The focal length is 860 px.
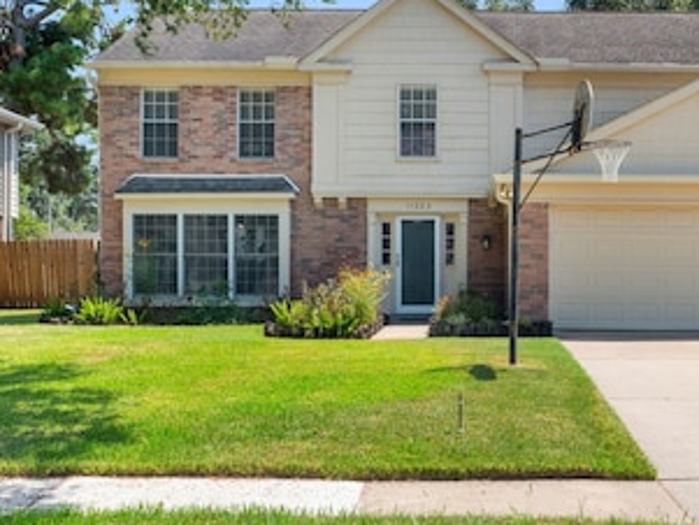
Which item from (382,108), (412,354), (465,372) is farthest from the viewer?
(382,108)

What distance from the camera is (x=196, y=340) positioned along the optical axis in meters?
14.5

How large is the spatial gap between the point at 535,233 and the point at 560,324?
5.90 ft

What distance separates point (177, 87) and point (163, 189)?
2323 mm

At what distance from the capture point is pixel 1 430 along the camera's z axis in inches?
318

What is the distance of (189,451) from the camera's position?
700 centimetres

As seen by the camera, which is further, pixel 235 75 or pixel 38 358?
pixel 235 75

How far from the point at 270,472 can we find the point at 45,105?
3033cm

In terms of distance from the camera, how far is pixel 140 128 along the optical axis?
19557mm

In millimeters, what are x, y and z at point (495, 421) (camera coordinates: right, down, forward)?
(1330, 1436, 7682)

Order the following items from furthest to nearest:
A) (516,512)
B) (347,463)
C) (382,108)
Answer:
(382,108), (347,463), (516,512)

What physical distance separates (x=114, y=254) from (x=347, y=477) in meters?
14.3

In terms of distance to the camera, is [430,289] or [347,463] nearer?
[347,463]

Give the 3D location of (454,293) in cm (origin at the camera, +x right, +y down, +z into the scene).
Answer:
(228, 68, 1841)

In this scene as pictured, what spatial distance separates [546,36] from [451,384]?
12.7 metres

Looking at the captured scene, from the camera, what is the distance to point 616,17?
2056 centimetres

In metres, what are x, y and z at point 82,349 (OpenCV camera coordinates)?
(-3.93, 1.30, 13.63)

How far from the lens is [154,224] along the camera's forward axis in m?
19.3

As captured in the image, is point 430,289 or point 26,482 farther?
point 430,289

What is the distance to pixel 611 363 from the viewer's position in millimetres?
11576

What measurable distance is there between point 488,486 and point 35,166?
36476 millimetres

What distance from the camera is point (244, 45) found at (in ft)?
64.3

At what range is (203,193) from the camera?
1870cm
